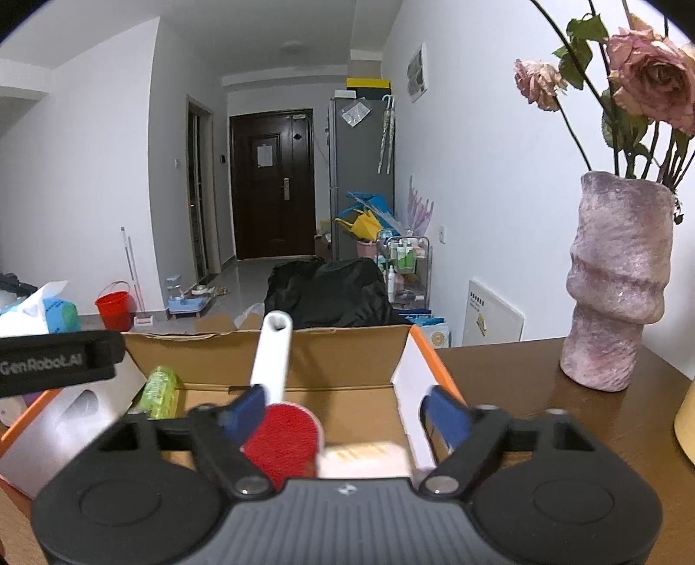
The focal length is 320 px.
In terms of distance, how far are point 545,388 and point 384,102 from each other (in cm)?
276.8

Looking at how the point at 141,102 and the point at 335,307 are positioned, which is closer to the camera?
the point at 335,307

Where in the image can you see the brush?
(282,439)

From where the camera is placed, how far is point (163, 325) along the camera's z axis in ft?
7.470

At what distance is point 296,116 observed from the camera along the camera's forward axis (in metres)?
3.764

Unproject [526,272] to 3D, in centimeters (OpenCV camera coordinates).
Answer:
(54.3, -12.7, 87.7)

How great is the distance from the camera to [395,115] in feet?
7.656

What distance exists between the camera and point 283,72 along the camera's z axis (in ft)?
10.899

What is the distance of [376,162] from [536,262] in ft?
6.853

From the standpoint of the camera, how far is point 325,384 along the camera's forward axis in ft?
1.063

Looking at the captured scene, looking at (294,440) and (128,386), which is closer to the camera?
(294,440)

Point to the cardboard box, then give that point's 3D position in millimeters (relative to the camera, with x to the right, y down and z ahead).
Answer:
(346,359), at (-2, 44, 314)

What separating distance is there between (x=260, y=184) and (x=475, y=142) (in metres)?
3.604

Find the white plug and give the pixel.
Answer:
[365, 461]

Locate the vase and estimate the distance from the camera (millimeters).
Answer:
(617,283), 241 millimeters

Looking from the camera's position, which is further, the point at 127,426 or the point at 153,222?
the point at 153,222

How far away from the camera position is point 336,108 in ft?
7.652

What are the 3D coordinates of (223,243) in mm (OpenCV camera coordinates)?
(-1629, -918, 3939)

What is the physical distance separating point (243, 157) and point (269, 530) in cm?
466.8

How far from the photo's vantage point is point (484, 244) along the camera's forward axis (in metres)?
1.150

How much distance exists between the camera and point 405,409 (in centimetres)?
27.7
